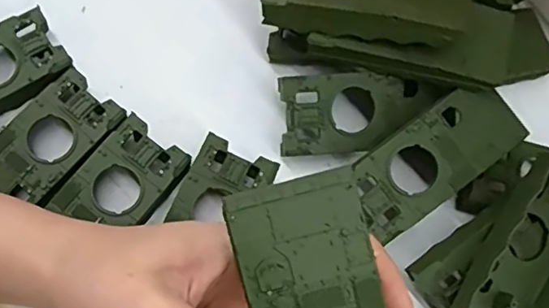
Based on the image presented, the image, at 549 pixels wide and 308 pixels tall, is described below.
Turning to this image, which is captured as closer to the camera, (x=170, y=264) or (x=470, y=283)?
(x=170, y=264)

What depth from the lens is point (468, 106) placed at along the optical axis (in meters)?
0.324

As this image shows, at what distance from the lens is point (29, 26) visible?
31.7 centimetres

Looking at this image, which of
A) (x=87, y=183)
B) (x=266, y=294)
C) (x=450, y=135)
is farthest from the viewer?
(x=450, y=135)

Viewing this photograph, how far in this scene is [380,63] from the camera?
322 millimetres

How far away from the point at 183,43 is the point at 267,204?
0.678 ft

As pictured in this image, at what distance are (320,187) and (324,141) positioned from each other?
0.453 ft

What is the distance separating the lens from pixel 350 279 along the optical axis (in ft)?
0.611

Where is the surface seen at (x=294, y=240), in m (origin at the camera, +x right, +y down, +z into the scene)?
(0.006, 0.030, 0.186)

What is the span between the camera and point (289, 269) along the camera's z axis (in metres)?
0.185

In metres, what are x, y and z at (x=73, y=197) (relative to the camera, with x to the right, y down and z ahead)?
(-0.110, 0.023, 0.283)

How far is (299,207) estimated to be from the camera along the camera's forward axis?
18.6 centimetres

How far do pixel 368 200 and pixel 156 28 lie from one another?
7.00 inches

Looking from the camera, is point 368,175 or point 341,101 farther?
point 341,101

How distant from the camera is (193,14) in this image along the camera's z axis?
37.2 cm

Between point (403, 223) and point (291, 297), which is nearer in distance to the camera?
point (291, 297)

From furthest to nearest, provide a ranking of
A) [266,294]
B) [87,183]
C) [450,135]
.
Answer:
[450,135] → [87,183] → [266,294]

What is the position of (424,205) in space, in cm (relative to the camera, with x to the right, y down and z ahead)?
(8.1, 2.9, 31.3)

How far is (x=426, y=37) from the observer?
30.5cm

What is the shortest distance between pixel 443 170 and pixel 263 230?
16.2cm

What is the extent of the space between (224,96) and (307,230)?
0.182m

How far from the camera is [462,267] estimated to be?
29.8cm

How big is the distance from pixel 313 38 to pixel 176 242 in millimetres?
167
